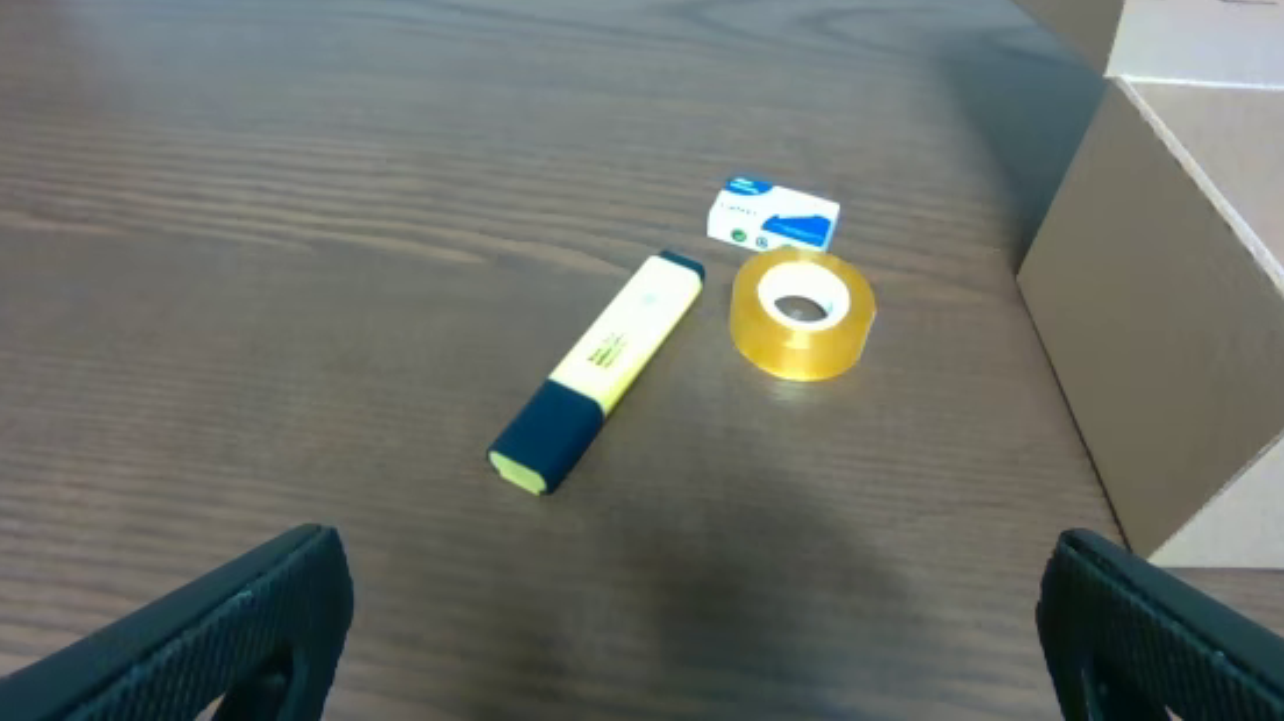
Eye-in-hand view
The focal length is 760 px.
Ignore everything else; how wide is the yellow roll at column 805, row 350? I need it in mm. 52 millimeters.
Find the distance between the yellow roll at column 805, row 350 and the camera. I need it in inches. 11.1 inches.
